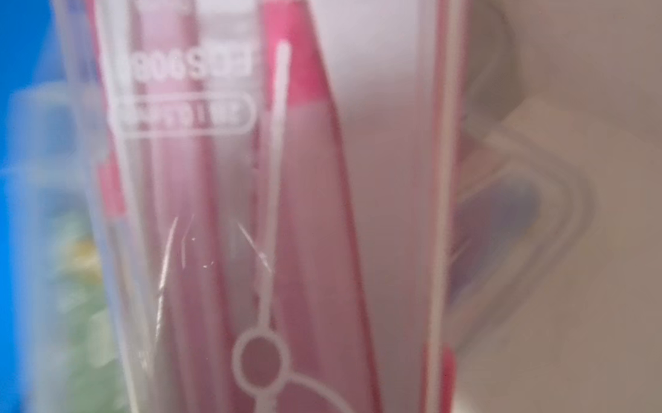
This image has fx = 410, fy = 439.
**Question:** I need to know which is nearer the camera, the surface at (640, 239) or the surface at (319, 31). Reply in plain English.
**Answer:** The nearer one is the surface at (319, 31).

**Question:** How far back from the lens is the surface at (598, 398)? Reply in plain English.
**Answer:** Around 0.130 m.

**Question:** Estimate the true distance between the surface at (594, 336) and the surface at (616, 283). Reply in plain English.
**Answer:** Approximately 0.016 m.

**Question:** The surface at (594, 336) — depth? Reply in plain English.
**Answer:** The camera is 0.129 m from the surface at (594, 336).

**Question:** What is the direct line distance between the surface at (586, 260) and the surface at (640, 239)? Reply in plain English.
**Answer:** The distance is about 0.014 m.

